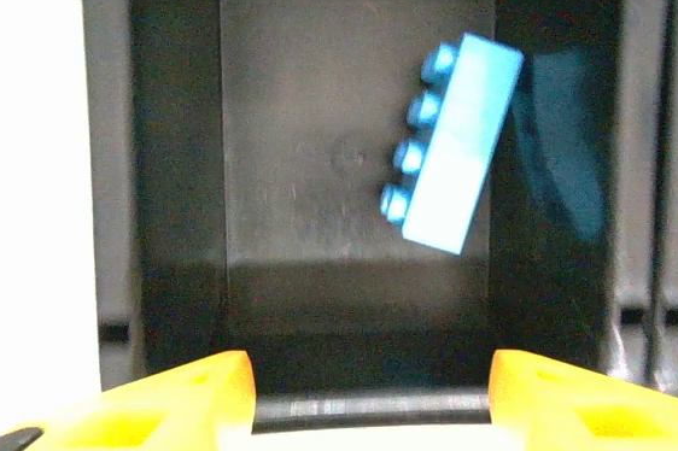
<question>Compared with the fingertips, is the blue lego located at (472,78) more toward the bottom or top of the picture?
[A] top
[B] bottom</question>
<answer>[A] top</answer>
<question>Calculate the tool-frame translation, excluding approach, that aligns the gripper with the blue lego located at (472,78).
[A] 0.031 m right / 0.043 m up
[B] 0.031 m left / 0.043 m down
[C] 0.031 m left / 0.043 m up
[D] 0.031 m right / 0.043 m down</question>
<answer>[A] 0.031 m right / 0.043 m up</answer>
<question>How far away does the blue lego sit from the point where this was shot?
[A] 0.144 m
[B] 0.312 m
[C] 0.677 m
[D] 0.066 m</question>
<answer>[A] 0.144 m</answer>
